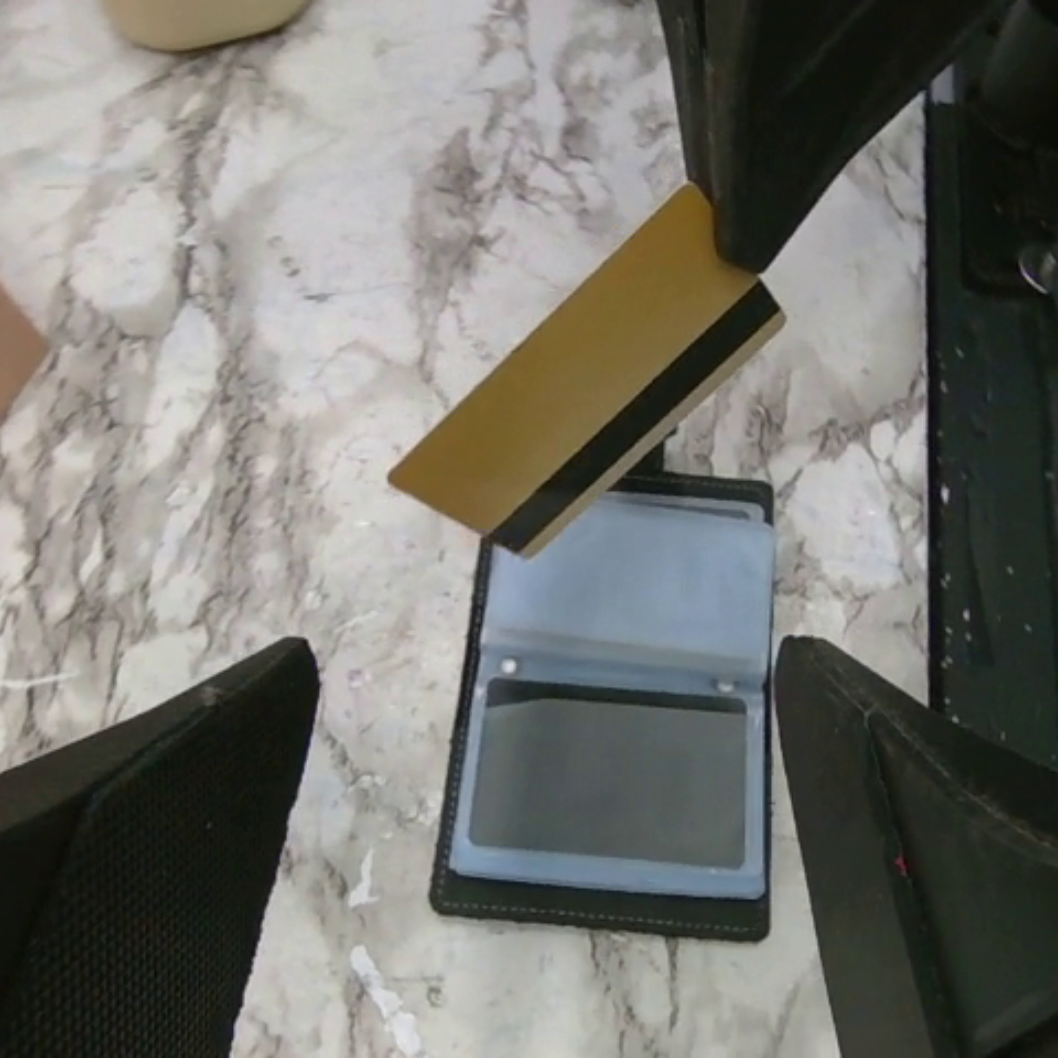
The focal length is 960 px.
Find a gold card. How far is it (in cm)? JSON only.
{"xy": [668, 318], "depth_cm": 20.1}
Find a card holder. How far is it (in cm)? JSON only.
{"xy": [605, 821], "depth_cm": 29.7}
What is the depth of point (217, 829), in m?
0.108
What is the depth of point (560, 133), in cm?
43.0
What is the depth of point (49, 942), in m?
0.074
